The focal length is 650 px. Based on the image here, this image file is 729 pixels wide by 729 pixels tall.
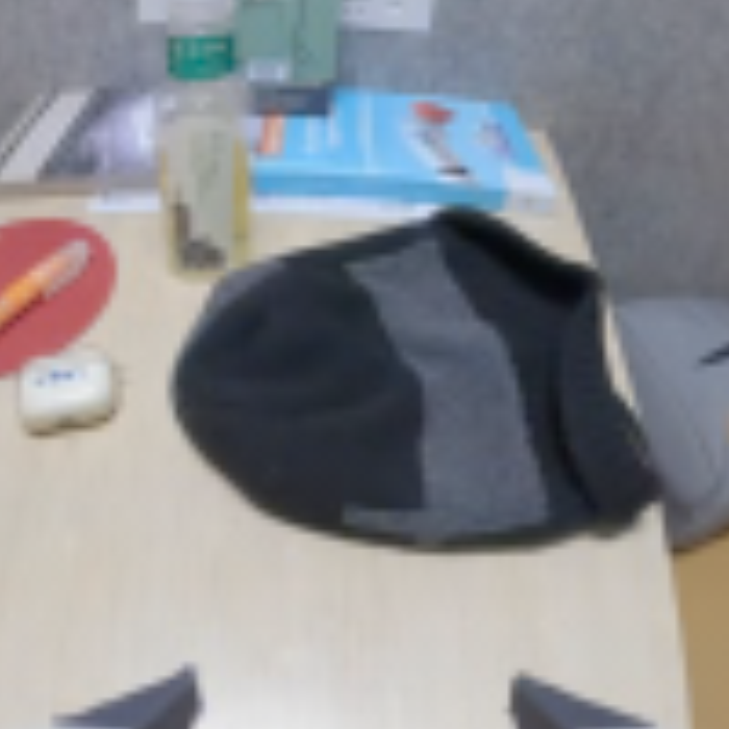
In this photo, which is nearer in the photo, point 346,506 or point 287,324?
point 346,506

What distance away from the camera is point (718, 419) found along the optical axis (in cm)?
59.9

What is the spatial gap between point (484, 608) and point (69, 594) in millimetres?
202

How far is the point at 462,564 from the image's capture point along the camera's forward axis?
12.05 inches

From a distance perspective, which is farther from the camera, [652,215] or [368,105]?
[652,215]

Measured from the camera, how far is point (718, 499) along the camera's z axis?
58.7cm

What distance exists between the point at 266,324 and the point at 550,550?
0.20m

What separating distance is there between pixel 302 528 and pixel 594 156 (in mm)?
590

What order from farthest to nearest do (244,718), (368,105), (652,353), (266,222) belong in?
1. (652,353)
2. (368,105)
3. (266,222)
4. (244,718)

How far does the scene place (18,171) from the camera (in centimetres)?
49.0

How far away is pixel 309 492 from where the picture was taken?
29.8cm

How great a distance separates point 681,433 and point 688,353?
92mm

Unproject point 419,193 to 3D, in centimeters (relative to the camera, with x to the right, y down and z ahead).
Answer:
(4.6, -14.4, 52.1)

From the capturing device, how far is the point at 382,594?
11.47 inches

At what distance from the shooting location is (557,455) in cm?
32.7

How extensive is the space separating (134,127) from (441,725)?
0.55 metres

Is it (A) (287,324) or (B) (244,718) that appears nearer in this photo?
(B) (244,718)

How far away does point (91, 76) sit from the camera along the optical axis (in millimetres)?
592

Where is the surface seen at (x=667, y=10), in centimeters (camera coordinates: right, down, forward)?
(32.8, -38.5, 55.2)

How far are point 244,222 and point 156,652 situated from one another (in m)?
0.28

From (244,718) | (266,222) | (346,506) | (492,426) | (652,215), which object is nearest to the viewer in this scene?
(244,718)

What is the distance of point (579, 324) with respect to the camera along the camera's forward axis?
356 mm

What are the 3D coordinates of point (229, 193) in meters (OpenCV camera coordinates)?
(-0.085, -0.109, 0.388)
